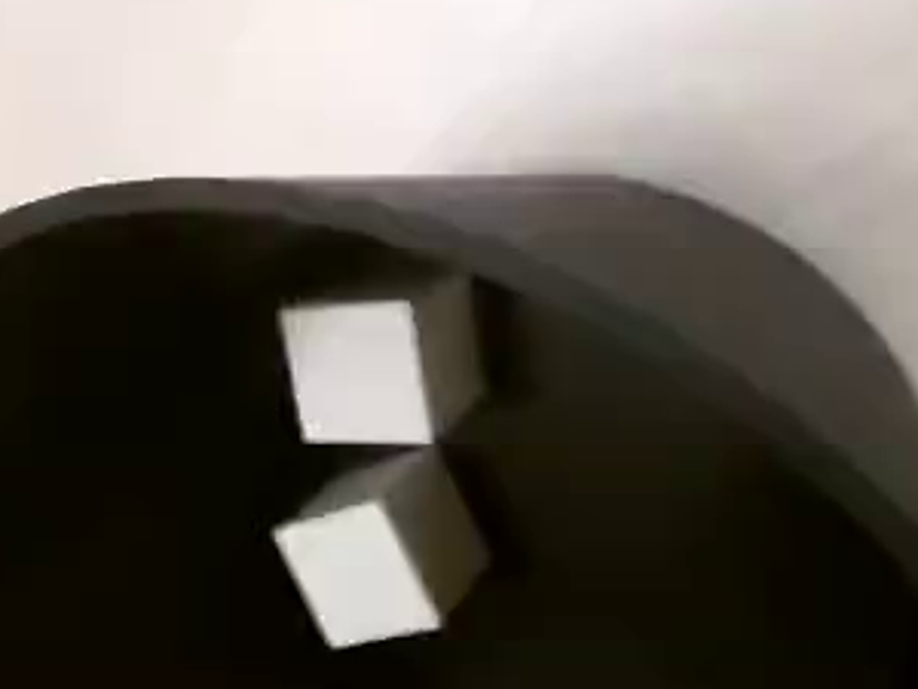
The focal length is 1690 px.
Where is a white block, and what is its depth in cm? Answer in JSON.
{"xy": [387, 546], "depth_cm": 21.3}
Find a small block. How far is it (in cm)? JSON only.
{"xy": [387, 368], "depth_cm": 20.4}
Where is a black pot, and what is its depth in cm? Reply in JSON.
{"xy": [800, 659], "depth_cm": 20.7}
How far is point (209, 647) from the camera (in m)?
0.228
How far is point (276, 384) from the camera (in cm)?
22.8
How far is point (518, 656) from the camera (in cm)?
23.2
